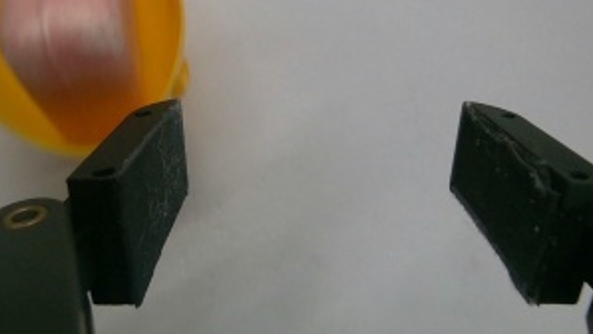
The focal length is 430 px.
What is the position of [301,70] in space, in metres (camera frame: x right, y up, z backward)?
(0.002, 0.047, -0.207)

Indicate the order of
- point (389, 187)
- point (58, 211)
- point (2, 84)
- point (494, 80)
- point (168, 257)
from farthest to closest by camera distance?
point (494, 80) > point (389, 187) > point (168, 257) > point (2, 84) > point (58, 211)

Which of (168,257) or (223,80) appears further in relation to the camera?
(223,80)

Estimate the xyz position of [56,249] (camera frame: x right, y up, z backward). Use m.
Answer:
(-0.036, -0.012, -0.065)

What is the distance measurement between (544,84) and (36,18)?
9.46 inches

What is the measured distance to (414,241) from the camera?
179 millimetres

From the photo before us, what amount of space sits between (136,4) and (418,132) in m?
0.137

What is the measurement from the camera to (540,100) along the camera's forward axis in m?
0.230

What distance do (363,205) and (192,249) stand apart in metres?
0.071

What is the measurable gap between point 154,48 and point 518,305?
6.88 inches

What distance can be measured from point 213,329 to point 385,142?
10.7 cm

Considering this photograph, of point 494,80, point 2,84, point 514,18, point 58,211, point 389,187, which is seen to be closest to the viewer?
point 58,211

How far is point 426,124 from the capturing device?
0.207 m

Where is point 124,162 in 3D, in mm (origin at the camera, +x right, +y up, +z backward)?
(-31, 1, -78)

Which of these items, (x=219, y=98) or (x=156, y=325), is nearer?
(x=156, y=325)

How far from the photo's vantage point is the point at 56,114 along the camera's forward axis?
117mm

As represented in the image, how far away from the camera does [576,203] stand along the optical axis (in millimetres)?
74

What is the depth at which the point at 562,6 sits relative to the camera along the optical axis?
26.8 centimetres

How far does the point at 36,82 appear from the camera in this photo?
4.13 inches

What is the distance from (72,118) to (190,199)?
60mm

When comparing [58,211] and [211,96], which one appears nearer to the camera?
[58,211]

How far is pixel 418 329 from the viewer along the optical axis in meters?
0.164

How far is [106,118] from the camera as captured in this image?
0.111m
